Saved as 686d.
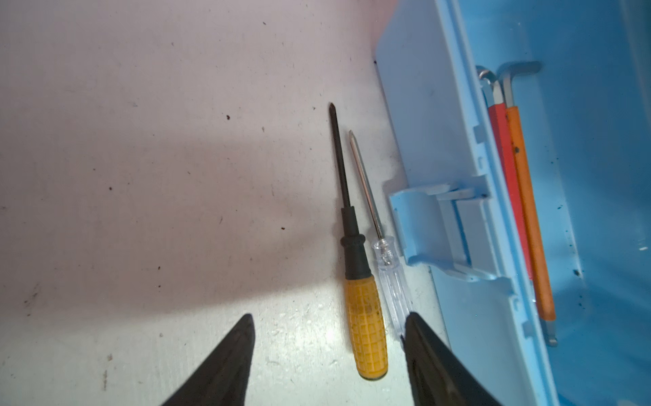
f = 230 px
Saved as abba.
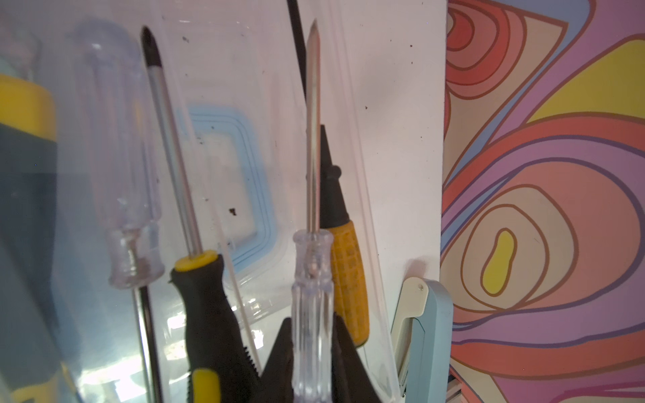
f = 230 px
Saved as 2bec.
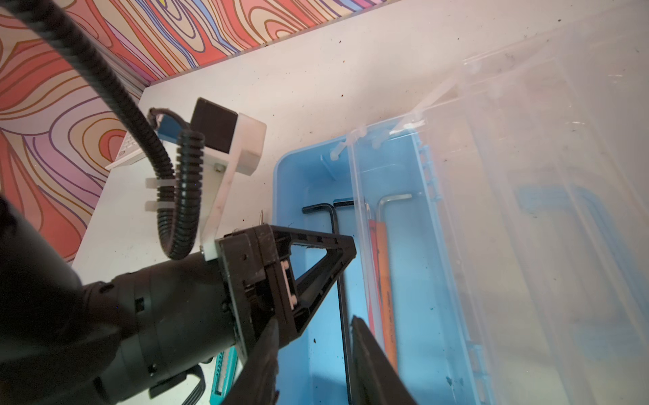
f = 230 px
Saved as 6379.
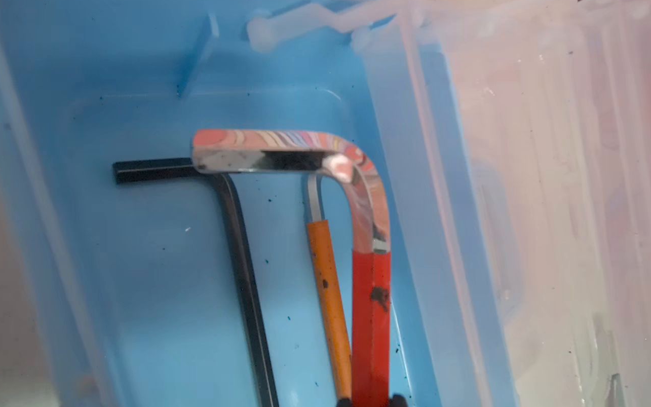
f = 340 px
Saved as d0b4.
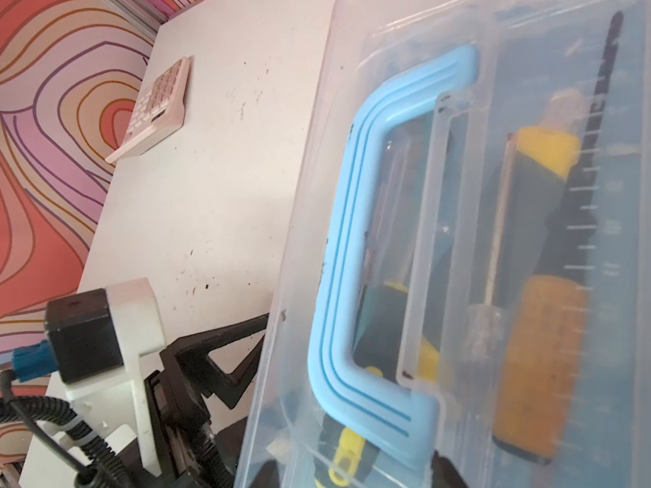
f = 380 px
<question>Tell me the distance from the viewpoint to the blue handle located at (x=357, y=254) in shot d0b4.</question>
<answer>13.7 cm.</answer>
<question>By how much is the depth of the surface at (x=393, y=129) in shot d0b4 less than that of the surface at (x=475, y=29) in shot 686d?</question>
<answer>3.1 cm.</answer>
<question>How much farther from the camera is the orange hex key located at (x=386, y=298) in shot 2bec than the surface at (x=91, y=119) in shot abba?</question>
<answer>16.8 cm.</answer>
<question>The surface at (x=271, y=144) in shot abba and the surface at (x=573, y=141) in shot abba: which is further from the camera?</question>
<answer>The surface at (x=573, y=141) in shot abba.</answer>
